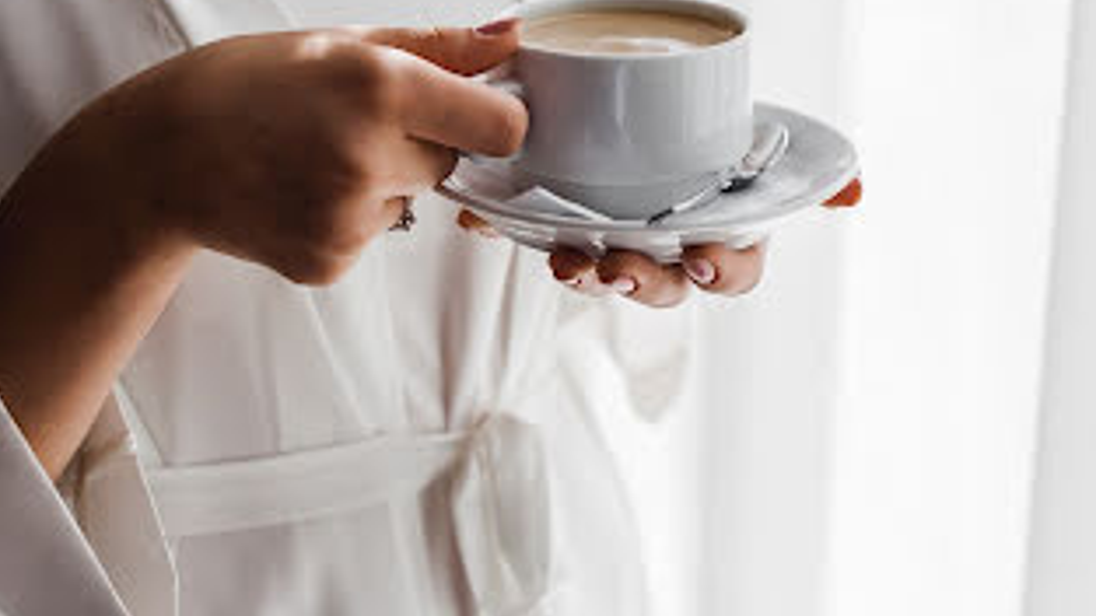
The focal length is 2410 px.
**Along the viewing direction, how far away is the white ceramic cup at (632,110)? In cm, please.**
83.8 cm

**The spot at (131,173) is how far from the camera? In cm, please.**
82.5 cm

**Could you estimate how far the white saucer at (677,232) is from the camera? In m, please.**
0.835 m

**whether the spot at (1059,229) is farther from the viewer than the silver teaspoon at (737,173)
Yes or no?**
yes

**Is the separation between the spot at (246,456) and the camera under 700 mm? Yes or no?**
no

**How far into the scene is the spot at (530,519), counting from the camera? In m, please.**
0.978 m

